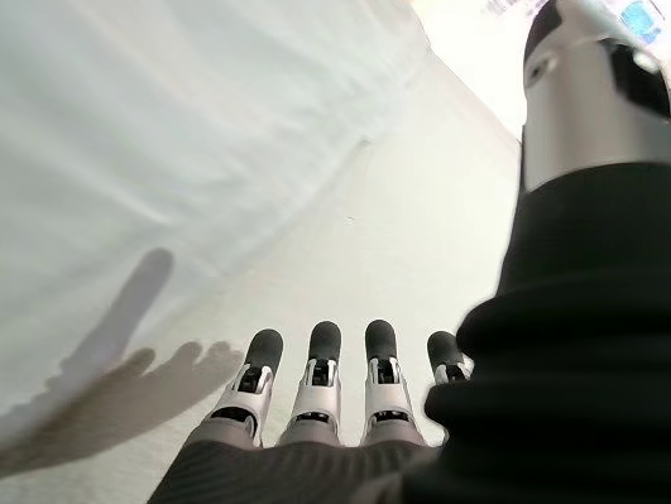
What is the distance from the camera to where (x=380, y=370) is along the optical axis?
0.133 metres

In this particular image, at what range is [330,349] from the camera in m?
0.139

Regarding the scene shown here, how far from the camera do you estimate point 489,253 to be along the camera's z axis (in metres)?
0.413

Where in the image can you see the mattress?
(139, 123)

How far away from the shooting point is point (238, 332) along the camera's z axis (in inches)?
9.01
